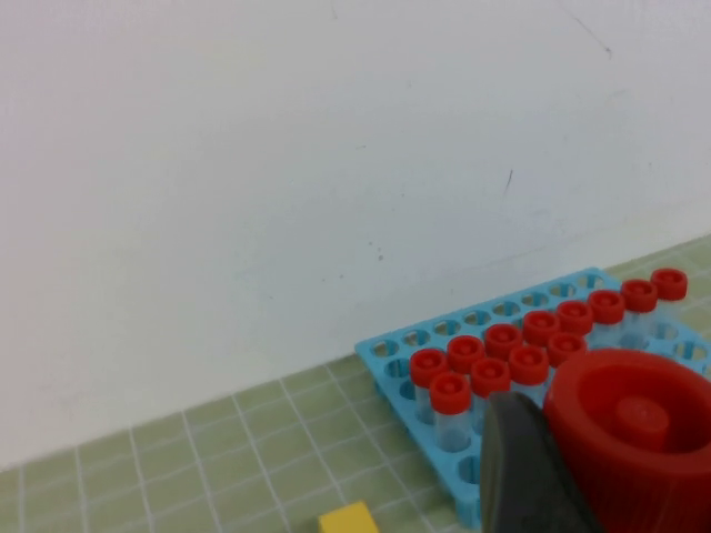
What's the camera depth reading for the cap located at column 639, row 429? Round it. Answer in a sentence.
In camera coordinates, the cap located at column 639, row 429 has a depth of 10cm.
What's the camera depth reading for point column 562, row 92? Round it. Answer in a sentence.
In camera coordinates, point column 562, row 92 has a depth of 66cm.
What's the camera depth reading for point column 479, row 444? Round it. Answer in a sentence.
In camera coordinates, point column 479, row 444 has a depth of 55cm.
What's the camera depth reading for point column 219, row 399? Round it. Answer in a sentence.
In camera coordinates, point column 219, row 399 has a depth of 71cm.
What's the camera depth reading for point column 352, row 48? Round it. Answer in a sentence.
In camera coordinates, point column 352, row 48 has a depth of 57cm.
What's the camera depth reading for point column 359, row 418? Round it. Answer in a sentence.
In camera coordinates, point column 359, row 418 has a depth of 67cm.
